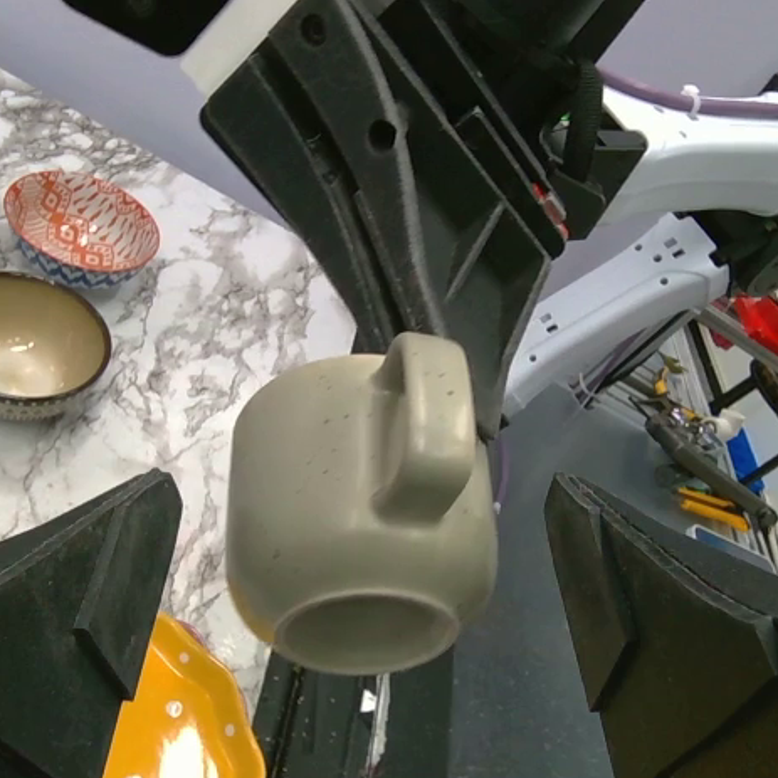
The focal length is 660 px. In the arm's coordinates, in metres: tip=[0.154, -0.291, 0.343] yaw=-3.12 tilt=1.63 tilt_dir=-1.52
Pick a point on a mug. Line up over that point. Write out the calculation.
Mug: pixel (360, 538)
Where the gripper would land: (360, 491)
Error right in the picture ≈ -0.005 m
Error up in the picture ≈ -0.021 m
Picture right, in the arm's axes = (cos(yaw), sin(yaw)) = (cos(-3.12), sin(-3.12)) = (-1.000, -0.022)
Picture up, in the arm's axes = (-sin(yaw), cos(yaw)) = (0.022, -1.000)
Move = error right × picture right + error up × picture up = -0.005 × (-1.000, -0.022) + (-0.021) × (0.022, -1.000) = (0.005, 0.021) m
New position = tip + move = (0.154, -0.291) + (0.005, 0.021) = (0.159, -0.270) m
Distance to move = √(0.005² + 0.021²) = 0.022 m
Lined up to begin with (within 0.02 m)? 0.022 ≥ 0.02, so no
